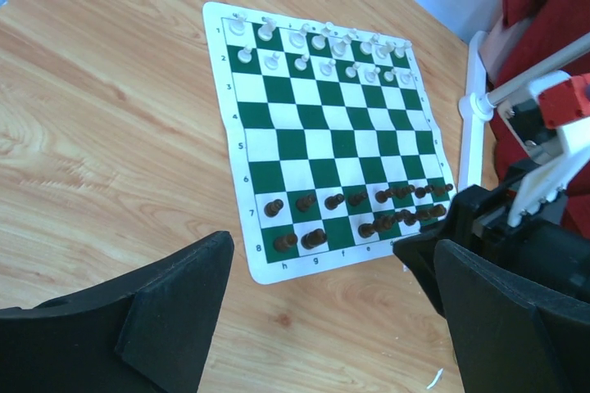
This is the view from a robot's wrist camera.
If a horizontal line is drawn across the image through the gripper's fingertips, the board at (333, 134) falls above it.
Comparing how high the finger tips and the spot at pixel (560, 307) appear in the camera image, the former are higher.
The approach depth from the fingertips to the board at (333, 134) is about 27.0 cm.
